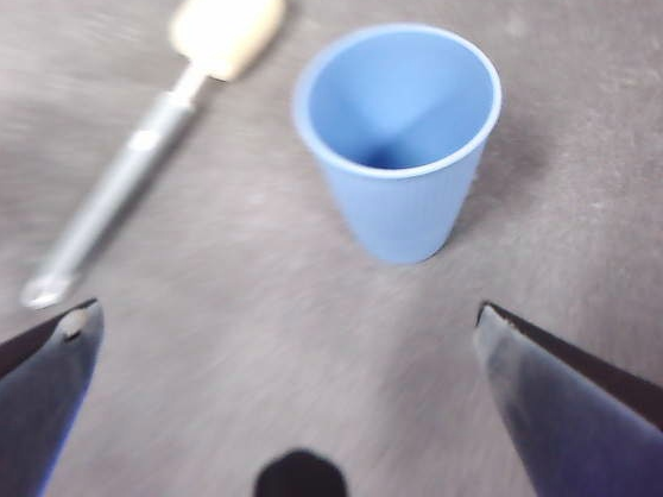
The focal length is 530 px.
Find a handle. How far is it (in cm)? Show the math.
Location: (165, 121)
Edges: (33, 307), (182, 96)
Size in pixels = sqrt((182 - 33)**2 + (307 - 96)**2) = 258 px
Actual size ~ 17.1 cm
Depth = focal length * actual size / size in pixels = 530 * 17.1 / 258 = 35.1 cm
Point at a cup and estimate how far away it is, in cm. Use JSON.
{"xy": [397, 104], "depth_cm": 27.8}
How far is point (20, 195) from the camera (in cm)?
38.5
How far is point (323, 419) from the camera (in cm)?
27.0
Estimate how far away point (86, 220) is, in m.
0.344
